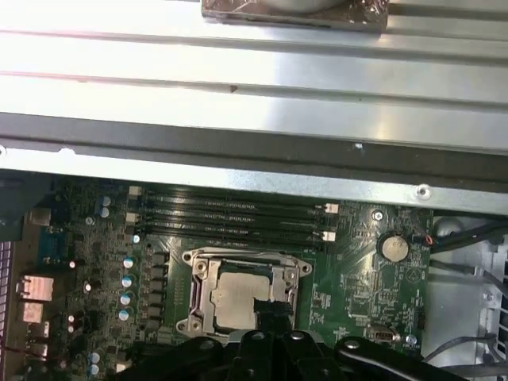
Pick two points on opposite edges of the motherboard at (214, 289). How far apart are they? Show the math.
True size ≈ 30.0 cm
Endpoints: (30, 276), (423, 304)
Apparent size = √((423 − 30)² + (304 − 276)²) = 394 px
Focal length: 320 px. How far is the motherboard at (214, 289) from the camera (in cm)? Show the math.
Distance from the camera = focal length × true size ÷ apparent size = 320 × 30.0 ÷ 394 = 24.4 cm
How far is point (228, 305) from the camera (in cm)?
24.5
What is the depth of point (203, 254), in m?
0.25
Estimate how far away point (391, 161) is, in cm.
9.9
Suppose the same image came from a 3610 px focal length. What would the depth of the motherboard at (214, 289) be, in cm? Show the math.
Distance from the camera = focal length × true size ÷ apparent size = 3610 × 30.0 ÷ 394 = 274.9 cm
